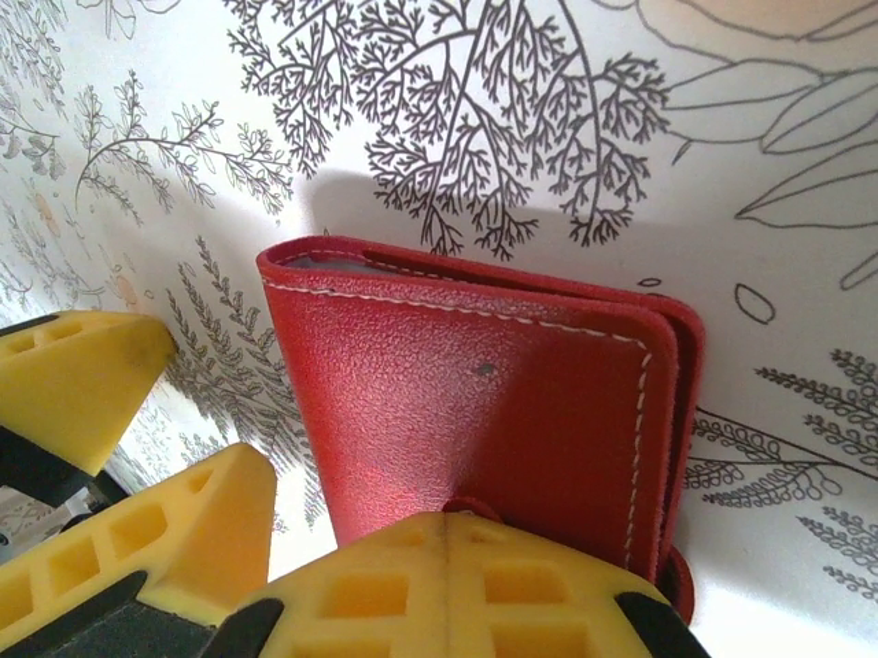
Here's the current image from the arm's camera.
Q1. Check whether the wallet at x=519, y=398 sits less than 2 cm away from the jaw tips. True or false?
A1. false

